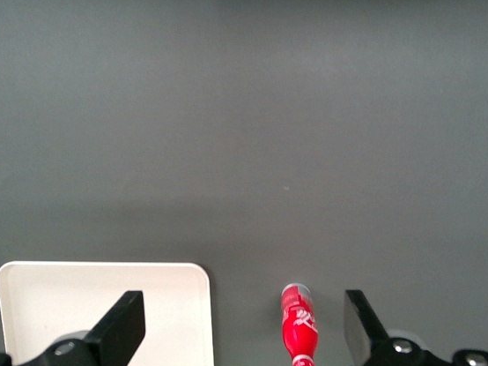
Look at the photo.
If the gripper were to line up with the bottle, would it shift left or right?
right
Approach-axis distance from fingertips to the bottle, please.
about 11.6 inches
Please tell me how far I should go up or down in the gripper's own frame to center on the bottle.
down: 7.9 inches
